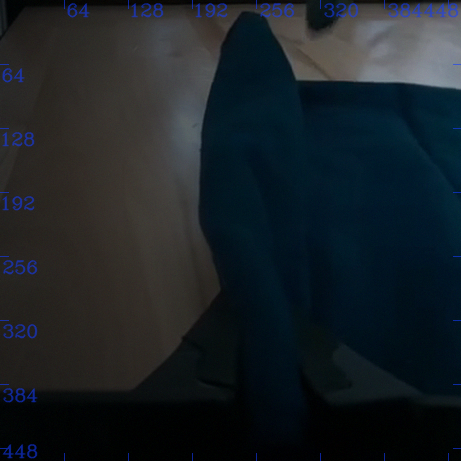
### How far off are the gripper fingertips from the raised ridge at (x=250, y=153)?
Roughly 6.2cm.

